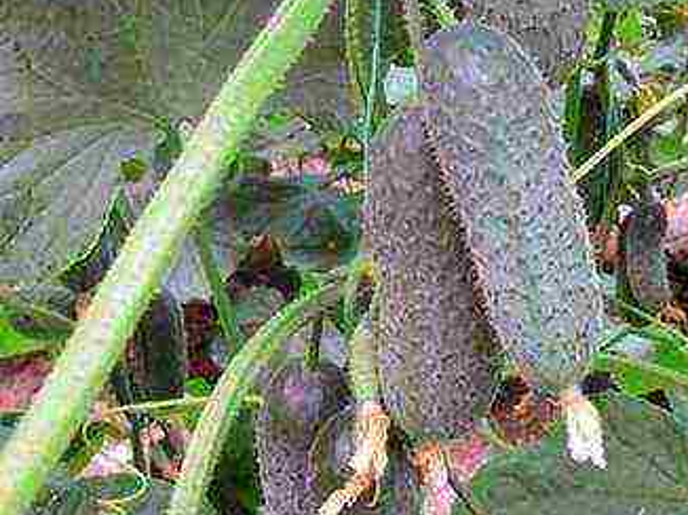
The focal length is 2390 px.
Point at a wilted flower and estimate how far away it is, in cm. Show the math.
Location: (583, 429)
Edges: (570, 389), (598, 467)
Size in the image = √((598 − 570)² + (467 − 389)²) = 83 px
Actual size ≈ 2.2 cm
Depth = focal length × actual size ÷ size in the image = 2390 × 2.2 ÷ 83 = 63.3 cm
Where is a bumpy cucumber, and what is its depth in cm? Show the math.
Location: (516, 199)
Edges: (461, 26), (570, 380)
Size in the image = √((570 − 461)² + (380 − 26)²) = 370 px
Actual size ≈ 10.0 cm
Depth = focal length × actual size ÷ size in the image = 2390 × 10.0 ÷ 370 = 64.6 cm
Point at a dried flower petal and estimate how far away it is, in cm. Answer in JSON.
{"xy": [433, 488], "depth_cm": 69.3}
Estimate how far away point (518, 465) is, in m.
0.90
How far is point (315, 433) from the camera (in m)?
0.73
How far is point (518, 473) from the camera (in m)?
0.90
